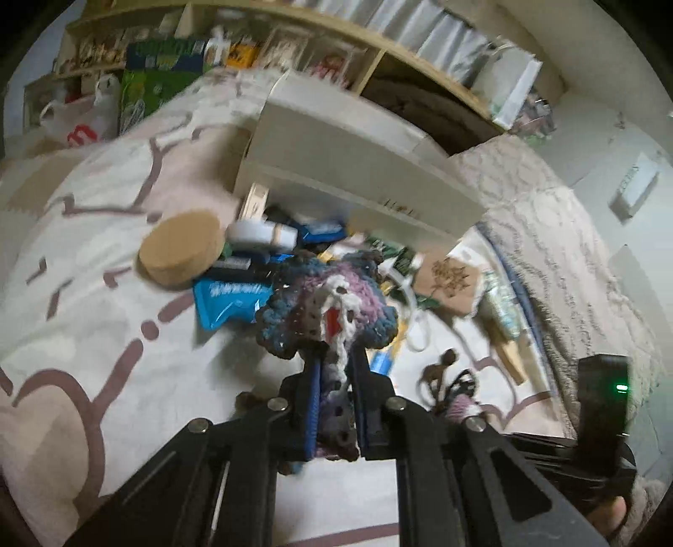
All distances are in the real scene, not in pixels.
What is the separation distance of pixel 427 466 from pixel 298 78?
50.3 cm

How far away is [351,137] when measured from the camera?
213mm

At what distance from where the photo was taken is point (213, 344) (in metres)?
0.154

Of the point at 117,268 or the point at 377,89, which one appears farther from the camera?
the point at 377,89

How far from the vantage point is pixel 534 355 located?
0.921 ft

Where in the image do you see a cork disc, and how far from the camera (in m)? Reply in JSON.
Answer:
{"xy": [181, 248], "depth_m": 0.151}

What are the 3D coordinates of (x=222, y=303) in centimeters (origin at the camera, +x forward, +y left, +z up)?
(15.9, 7.4, -1.0)

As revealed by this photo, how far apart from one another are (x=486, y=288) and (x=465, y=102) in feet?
2.814

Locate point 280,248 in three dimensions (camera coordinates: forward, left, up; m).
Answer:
(0.201, 0.043, 0.032)

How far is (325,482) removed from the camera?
0.128m

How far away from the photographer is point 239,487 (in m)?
0.044

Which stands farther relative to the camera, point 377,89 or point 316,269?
point 377,89

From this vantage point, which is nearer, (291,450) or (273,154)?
(291,450)

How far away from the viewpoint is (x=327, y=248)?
10.32 inches

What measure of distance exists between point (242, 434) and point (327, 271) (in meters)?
0.095

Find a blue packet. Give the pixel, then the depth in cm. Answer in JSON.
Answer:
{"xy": [227, 299], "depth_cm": 16.2}

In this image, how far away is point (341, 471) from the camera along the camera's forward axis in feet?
0.452

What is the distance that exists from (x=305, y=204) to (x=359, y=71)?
783 millimetres

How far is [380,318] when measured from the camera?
0.410ft
